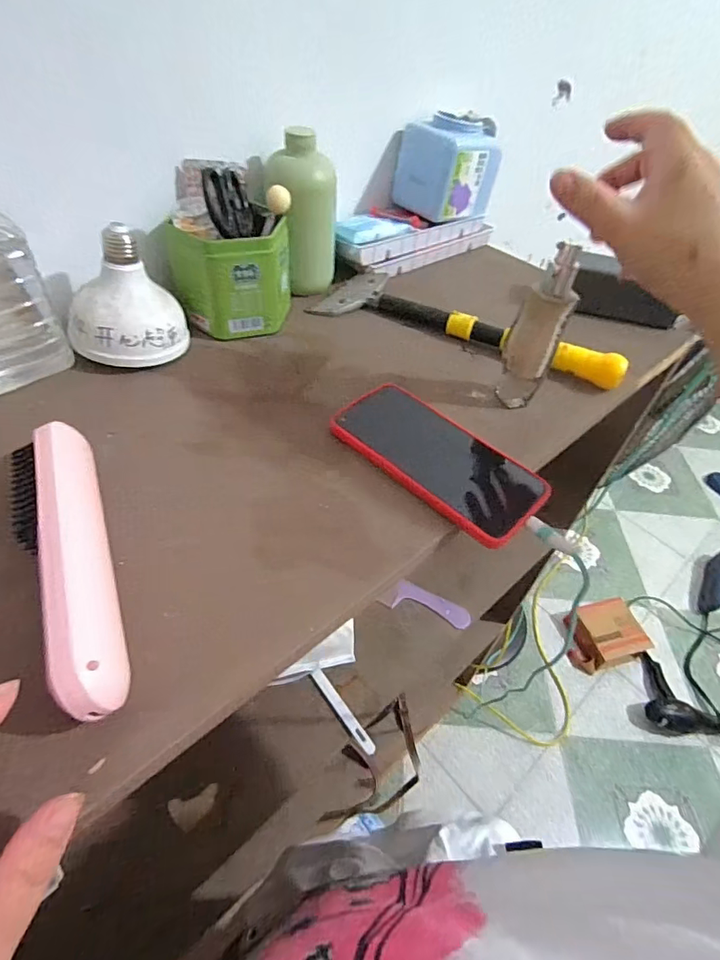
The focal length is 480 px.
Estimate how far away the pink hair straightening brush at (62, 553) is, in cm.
26.5
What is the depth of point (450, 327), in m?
0.48
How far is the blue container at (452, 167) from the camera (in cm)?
58.2
